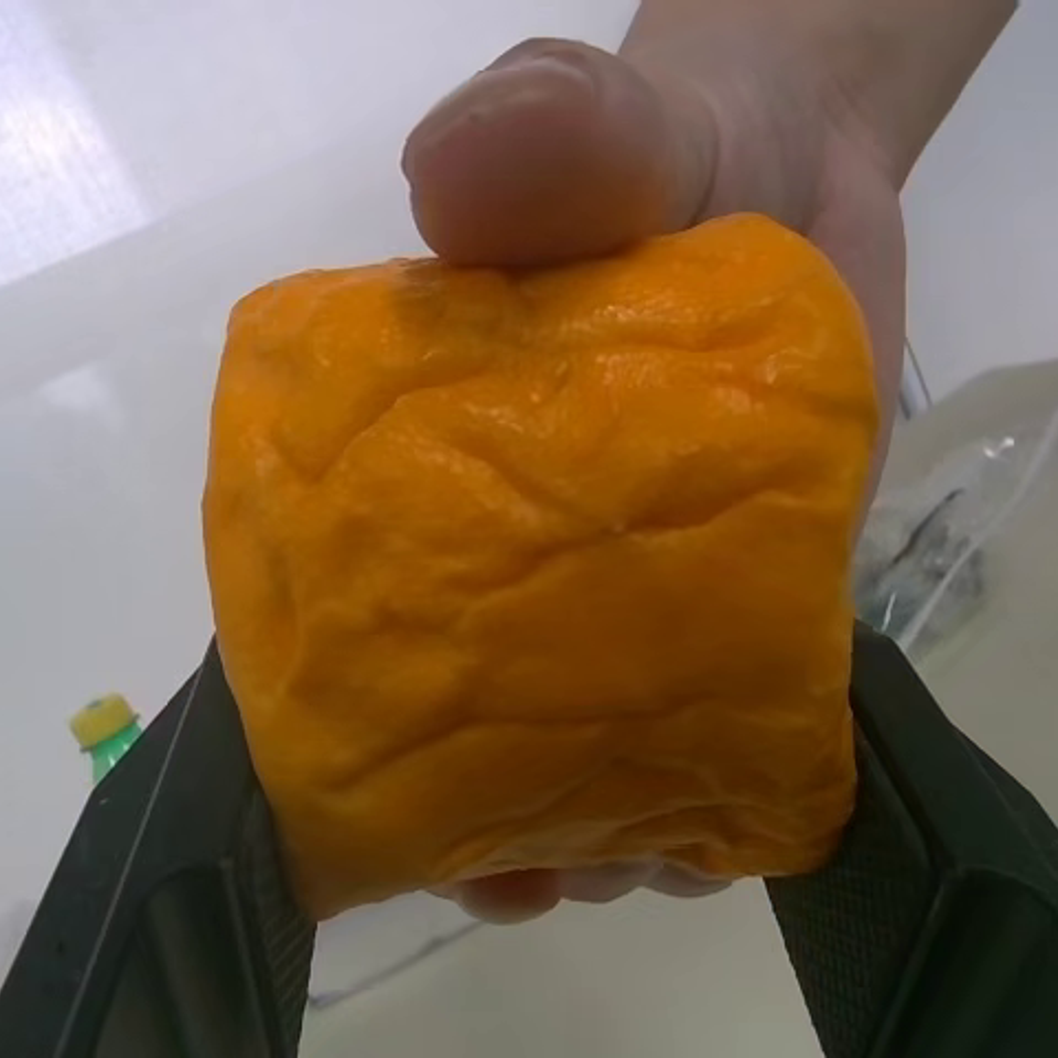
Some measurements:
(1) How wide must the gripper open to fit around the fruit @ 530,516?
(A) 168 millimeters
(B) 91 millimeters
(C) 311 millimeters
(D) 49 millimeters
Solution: D
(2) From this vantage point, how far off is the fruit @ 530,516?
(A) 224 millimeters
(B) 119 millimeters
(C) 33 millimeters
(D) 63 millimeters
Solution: D
